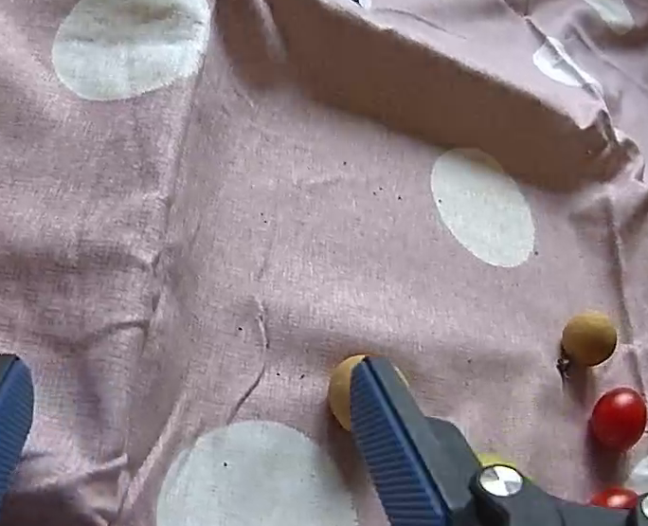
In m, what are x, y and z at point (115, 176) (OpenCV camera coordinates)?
(-0.062, -0.026, 0.165)

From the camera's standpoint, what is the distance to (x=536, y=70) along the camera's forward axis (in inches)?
14.65

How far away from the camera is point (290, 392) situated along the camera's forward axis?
0.185 m

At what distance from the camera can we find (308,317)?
199 mm

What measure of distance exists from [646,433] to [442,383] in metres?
0.123

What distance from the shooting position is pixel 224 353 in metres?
0.182

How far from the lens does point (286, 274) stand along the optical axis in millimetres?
207

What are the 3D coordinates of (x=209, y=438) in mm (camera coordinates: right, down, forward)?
(-32, 53, 166)

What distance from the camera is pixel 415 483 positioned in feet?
0.289

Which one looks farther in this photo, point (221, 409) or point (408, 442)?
point (221, 409)

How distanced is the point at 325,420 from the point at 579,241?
0.196m

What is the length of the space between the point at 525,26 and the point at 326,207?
0.292m

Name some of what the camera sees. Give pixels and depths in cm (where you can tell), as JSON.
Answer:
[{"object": "tan round fruit", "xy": [341, 389]}, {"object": "red tomato", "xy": [618, 417], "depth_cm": 22.6}]

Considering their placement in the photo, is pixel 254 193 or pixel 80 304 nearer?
pixel 80 304

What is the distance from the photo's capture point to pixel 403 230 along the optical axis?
9.74 inches

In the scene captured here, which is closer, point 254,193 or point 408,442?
point 408,442

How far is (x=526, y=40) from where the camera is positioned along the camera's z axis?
1.318 feet
